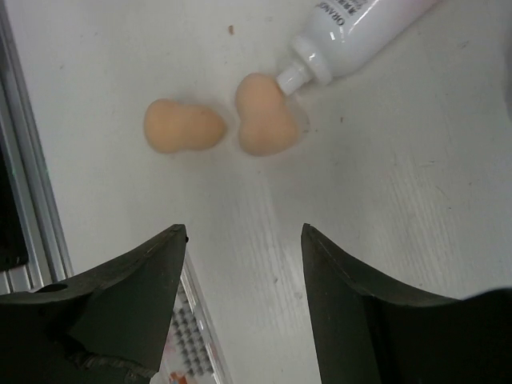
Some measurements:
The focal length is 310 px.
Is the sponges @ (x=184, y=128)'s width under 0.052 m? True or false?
true
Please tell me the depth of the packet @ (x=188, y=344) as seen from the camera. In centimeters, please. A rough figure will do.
26
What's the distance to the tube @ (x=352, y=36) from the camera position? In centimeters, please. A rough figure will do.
17
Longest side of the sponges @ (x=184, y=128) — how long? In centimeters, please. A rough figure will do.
6
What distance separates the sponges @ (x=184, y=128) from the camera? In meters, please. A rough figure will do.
0.21
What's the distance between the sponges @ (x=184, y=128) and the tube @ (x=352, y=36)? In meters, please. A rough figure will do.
0.12
